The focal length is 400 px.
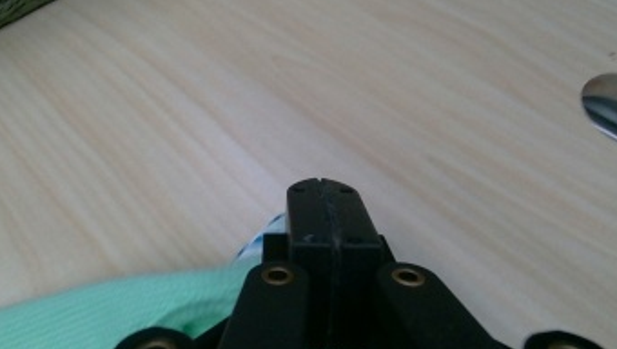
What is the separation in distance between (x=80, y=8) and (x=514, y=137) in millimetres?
257

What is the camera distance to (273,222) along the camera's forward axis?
0.166m

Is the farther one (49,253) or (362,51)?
(362,51)

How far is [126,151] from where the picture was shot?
185 mm

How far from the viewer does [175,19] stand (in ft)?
0.757

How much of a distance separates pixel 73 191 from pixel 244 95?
0.310 feet

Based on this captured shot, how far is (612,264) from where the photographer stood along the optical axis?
17.1 centimetres

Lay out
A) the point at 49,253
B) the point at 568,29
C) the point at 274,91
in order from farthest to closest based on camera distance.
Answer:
the point at 568,29, the point at 274,91, the point at 49,253

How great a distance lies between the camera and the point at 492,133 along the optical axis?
7.88 inches

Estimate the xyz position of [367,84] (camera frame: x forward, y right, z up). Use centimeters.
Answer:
(21.2, 3.1, 4.7)

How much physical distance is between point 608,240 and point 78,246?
8.88 inches

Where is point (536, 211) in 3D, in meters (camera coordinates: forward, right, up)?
(0.181, 0.100, -0.016)

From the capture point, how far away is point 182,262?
6.32 inches

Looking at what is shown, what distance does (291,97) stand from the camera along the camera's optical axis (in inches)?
8.08

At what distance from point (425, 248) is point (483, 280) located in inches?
1.00

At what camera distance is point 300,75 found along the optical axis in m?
0.213

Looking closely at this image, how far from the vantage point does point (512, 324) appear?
0.514ft

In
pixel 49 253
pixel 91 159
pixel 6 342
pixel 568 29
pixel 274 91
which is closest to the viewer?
pixel 6 342

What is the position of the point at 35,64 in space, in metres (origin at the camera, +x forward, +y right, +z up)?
(0.210, -0.153, 0.062)

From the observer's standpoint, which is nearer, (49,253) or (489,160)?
(49,253)

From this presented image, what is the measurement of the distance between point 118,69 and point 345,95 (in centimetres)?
12.4

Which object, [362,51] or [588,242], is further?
[362,51]
